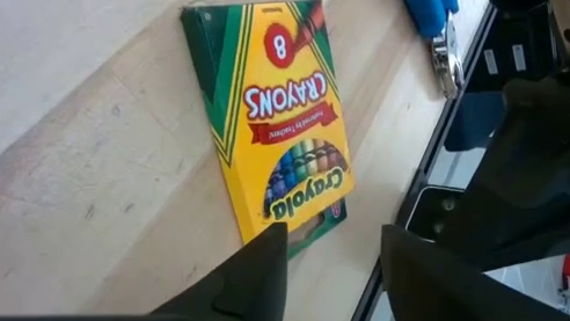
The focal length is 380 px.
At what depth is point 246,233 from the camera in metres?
0.156

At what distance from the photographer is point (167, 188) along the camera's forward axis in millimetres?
134

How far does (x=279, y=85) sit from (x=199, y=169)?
0.050 metres

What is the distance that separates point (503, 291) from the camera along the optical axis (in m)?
0.064

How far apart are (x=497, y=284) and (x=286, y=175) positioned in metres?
0.107

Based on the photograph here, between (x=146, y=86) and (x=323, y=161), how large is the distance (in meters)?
0.089

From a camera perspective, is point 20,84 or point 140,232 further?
point 140,232

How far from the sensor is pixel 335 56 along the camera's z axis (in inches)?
8.00

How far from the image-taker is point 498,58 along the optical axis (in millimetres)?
579

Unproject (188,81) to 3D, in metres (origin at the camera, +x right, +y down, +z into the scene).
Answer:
(-0.035, -0.029, 0.140)

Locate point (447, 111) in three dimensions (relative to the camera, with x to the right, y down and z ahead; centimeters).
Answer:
(14.0, -4.2, 31.8)

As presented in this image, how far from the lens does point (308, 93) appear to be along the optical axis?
0.174 meters

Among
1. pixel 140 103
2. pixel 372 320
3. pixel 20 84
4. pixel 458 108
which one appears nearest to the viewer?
pixel 20 84

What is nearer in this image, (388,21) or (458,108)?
(388,21)

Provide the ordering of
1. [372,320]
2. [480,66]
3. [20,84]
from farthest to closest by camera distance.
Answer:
[480,66] → [372,320] → [20,84]

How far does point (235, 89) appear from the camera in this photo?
0.145 metres

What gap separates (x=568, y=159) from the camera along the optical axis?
122 mm

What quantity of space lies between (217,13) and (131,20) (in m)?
0.029

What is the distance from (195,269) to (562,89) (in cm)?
14.8

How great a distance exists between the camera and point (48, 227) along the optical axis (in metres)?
0.108

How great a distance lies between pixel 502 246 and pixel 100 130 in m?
0.146

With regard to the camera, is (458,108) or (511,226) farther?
(458,108)

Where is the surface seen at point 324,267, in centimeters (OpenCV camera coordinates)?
(2.2, 5.8, 20.2)
